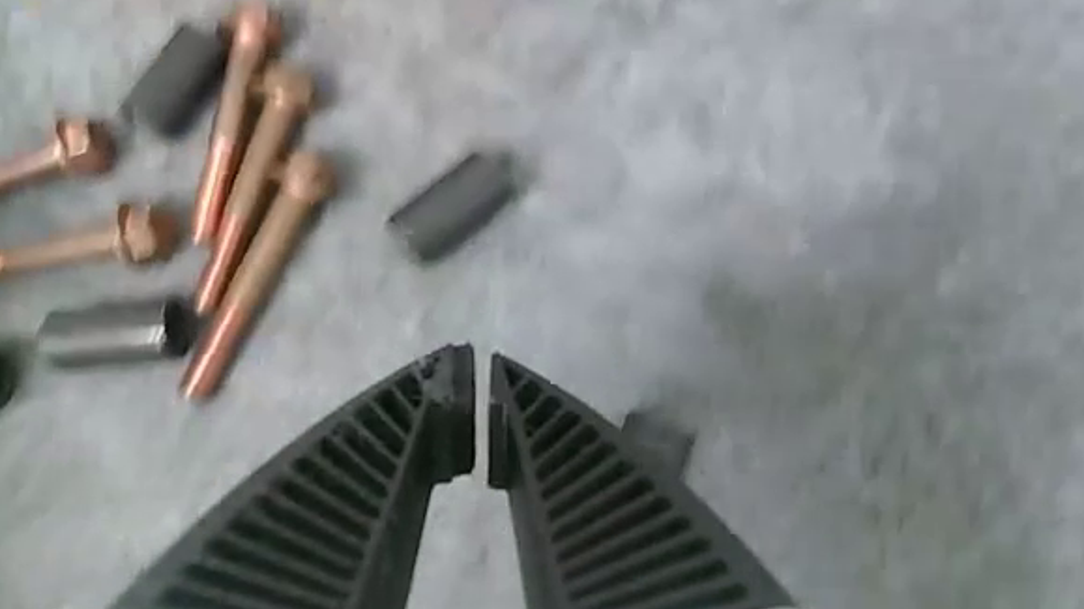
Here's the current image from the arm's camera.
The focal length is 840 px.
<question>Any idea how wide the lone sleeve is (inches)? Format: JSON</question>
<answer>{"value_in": 0.7}</answer>
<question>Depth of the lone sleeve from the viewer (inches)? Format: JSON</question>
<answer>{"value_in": 9.0}</answer>
